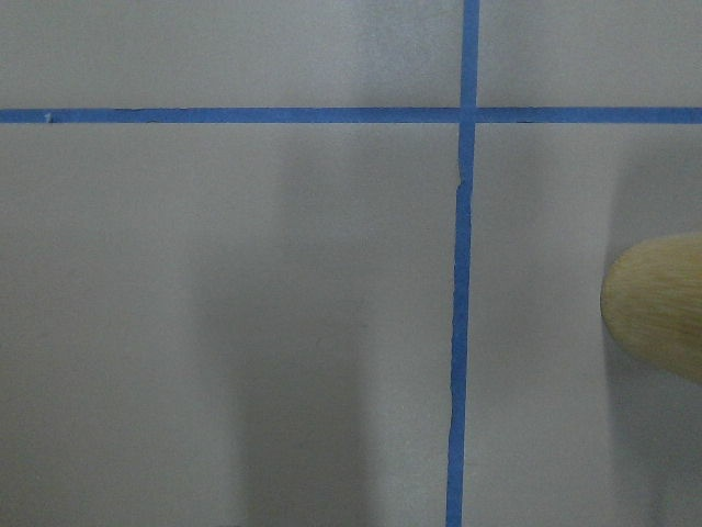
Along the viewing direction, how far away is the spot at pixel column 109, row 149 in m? About 0.350 m
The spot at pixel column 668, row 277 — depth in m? About 0.244 m
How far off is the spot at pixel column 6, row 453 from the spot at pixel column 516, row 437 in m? About 0.357 m
